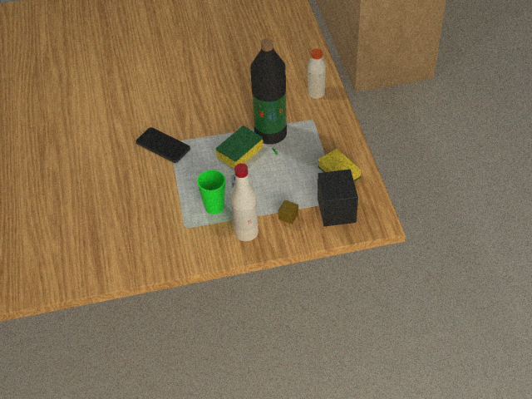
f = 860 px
the bottle @ (316, 75) camera range - 7.7 ft
est. distance the bottle @ (316, 75) to the cup @ (212, 190) - 1.6 ft
the block @ (288, 212) distance from viewpoint - 6.9 ft
est. distance the spot at (184, 256) to the sponge @ (338, 164) - 1.5 ft
the sponge @ (338, 164) camera depth - 7.2 ft
the spot at (318, 86) ↔ the block @ (288, 212) distance - 1.5 ft
camera depth of the spot at (282, 212) - 6.9 ft
